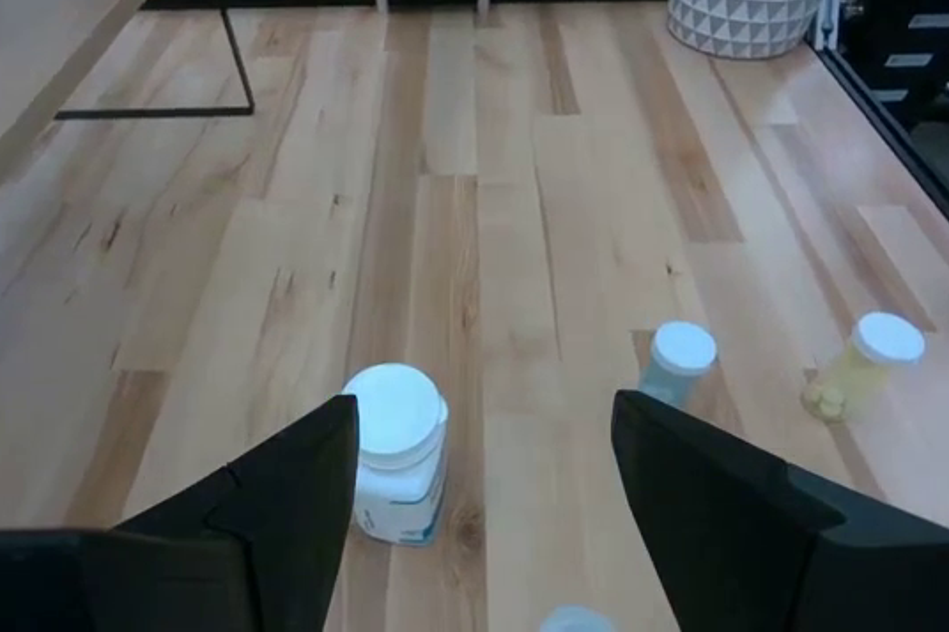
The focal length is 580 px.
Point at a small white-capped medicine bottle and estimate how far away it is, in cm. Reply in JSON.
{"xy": [401, 470], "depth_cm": 21.1}
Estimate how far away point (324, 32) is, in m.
0.584
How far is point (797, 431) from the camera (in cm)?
29.4
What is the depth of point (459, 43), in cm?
56.4
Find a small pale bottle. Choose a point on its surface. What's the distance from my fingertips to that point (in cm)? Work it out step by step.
Where the fingertips would meet: pixel (485, 420), depth ~ 11.0 cm
Small pale bottle: pixel (884, 346), depth ~ 25.2 cm
Ahead = object depth - fingertip depth = 25.2 - 11.0 = 14.2 cm
Right of the fingertips ~ 19.1 cm
Down from the fingertips ~ -0.8 cm
Total distance = sqrt(ahead**2 + right**2 + down**2) = sqrt(14.2**2 + 19.1**2 + (-0.8)**2) = 23.8 cm
